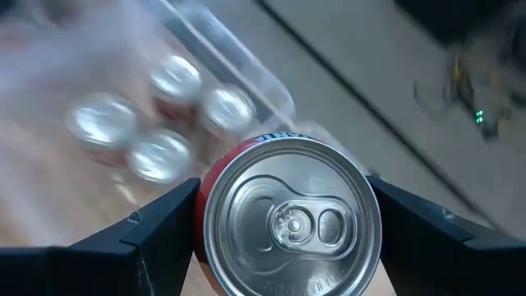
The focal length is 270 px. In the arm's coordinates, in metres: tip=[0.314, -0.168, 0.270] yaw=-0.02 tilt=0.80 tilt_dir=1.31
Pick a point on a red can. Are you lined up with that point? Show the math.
Red can: pixel (287, 218)
Going straight down, the gripper lands at: (286, 193)
Error right in the image ≈ -0.007 m
Error up in the image ≈ -0.013 m
Image right, in the arm's axes = (cos(yaw), sin(yaw)) = (cos(-0.02), sin(-0.02)) = (1.000, -0.020)
Image up, in the arm's axes = (-sin(yaw), cos(yaw)) = (0.020, 1.000)
Move = error right * image right + error up * image up = -0.007 * (1.000, -0.020) + (-0.013) * (0.020, 1.000) = (-0.007, -0.013) m
Target = tip + move = (0.314, -0.168) + (-0.007, -0.013) = (0.307, -0.181) m
Distance to move = sqrt((-0.007)^2 + (-0.013)^2) = 0.015 m
Lined up (within 0.02 m)? 0.015 < 0.02, so yes
